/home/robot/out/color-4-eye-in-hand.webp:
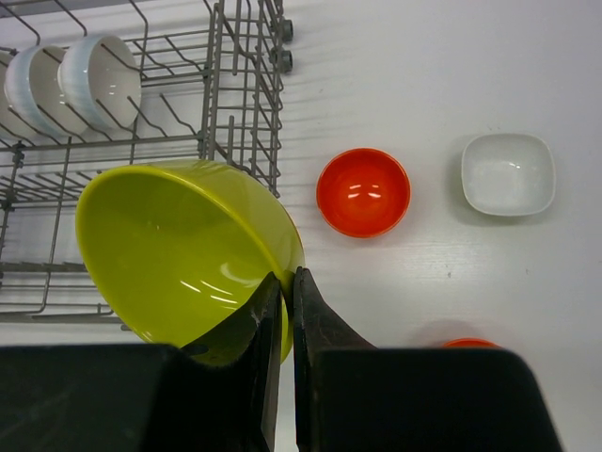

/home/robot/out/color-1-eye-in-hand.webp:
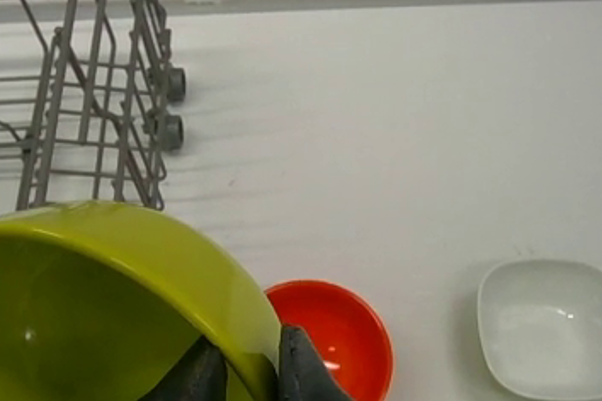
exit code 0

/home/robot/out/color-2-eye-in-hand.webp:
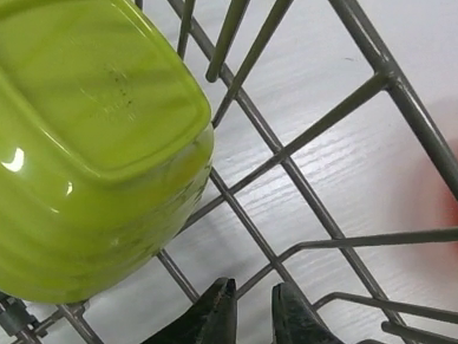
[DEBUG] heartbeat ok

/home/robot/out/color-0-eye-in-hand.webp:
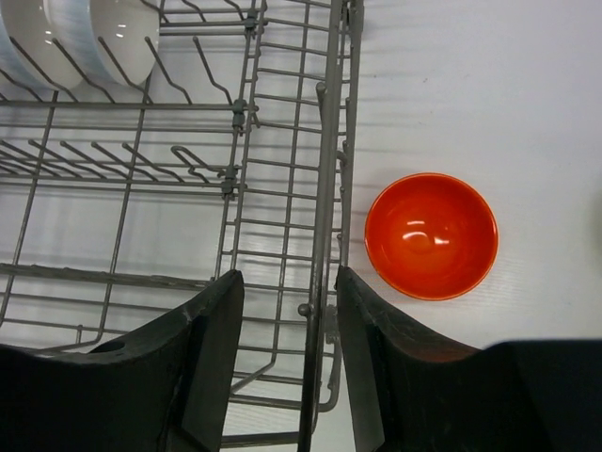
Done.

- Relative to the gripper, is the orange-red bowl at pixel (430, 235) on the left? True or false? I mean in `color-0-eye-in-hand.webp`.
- False.
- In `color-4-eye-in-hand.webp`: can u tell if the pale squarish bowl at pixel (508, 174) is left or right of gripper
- With respect to the fingers, the pale squarish bowl at pixel (508, 174) is located on the right.
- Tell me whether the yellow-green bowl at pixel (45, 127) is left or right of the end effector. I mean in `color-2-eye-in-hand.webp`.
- Horizontally, the yellow-green bowl at pixel (45, 127) is offset from the gripper to the left.
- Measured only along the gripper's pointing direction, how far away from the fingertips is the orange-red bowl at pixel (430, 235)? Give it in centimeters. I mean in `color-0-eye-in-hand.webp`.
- Projected onto the approach axis, the distance from the fingertips to the orange-red bowl at pixel (430, 235) comes to 13.7 cm.
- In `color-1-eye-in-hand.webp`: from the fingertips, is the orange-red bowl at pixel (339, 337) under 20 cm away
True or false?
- False.
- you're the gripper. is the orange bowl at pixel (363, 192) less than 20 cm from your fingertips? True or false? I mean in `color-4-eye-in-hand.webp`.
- False.
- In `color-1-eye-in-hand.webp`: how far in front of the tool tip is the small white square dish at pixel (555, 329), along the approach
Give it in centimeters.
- Along the tool axis, the small white square dish at pixel (555, 329) sits beyond the tool tip by 19.0 cm.
